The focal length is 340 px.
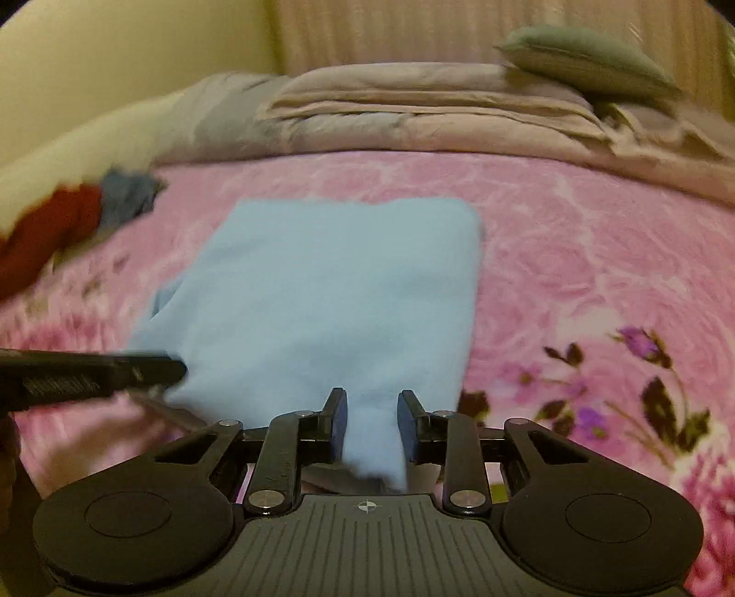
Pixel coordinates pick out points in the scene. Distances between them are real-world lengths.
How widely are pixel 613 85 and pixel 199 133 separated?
3.281 feet

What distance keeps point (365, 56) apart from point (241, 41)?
693 mm

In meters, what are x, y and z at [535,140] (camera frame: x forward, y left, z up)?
(0.504, -0.301, 0.318)

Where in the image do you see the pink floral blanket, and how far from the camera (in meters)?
(573,256), 0.300 meters

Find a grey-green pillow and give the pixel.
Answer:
(584, 60)

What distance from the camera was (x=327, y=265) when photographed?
0.773ft

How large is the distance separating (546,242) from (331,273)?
24.2 centimetres

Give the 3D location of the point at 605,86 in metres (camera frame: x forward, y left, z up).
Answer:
(0.443, -0.474, 0.463)

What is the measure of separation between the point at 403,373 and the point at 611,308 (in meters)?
0.200

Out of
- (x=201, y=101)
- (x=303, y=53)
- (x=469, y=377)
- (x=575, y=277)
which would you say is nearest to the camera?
(x=469, y=377)

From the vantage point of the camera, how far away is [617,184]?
0.443 metres

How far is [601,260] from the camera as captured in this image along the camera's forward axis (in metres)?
0.290

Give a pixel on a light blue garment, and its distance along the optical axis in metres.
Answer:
(331,285), 0.221 metres

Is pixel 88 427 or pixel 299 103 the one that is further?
pixel 299 103

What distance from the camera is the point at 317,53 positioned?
147.0 cm

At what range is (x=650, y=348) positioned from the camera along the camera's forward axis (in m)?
0.196

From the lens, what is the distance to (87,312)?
0.348 meters

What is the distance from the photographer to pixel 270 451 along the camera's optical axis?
0.077 meters

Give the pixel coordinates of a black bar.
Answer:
[92, 372]

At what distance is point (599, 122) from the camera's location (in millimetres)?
452
